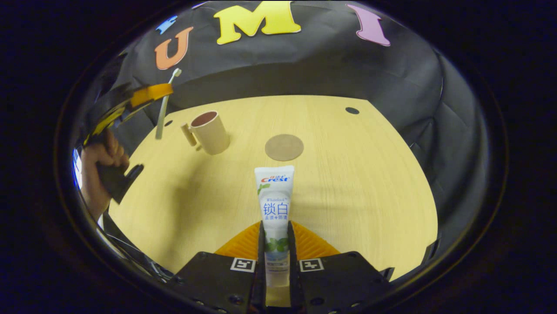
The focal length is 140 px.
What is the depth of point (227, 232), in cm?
18.9
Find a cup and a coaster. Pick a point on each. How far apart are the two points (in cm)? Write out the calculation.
Cup: pixel (211, 131), depth ~ 26.4 cm
Coaster: pixel (284, 147), depth ~ 30.7 cm
Difference in the image plane ~ 15.9 cm
Depth difference = 30.7 - 26.4 = 4.3 cm
Total distance = sqrt(difference in the image plane**2 + depth difference**2) = sqrt(15.9**2 + 4.3**2) = 16.5 cm
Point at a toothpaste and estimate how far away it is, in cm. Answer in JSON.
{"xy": [274, 205], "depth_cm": 13.1}
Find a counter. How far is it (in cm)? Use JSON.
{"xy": [357, 174], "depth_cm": 24.6}
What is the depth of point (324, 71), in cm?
41.3
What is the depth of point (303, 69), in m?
0.418
